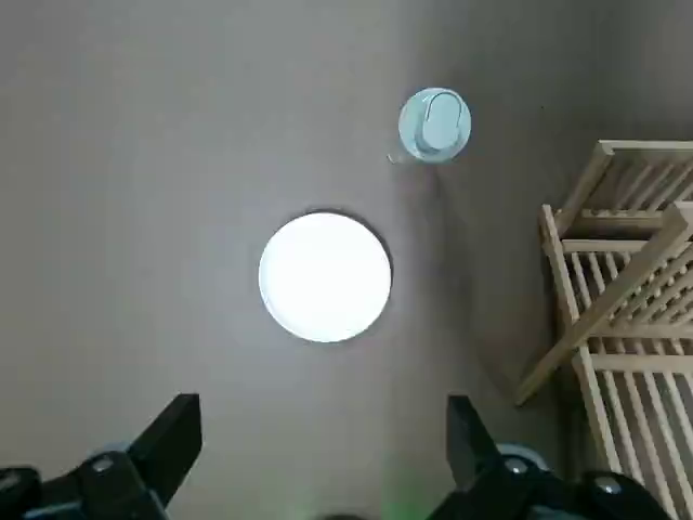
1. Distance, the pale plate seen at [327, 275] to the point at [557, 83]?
0.397 m
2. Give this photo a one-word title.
Tabletop
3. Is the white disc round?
Yes, the white disc is round.
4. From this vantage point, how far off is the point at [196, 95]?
0.555 m
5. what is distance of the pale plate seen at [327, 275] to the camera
0.604 m
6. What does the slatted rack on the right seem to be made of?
It seems to be made of light-coloured wood.
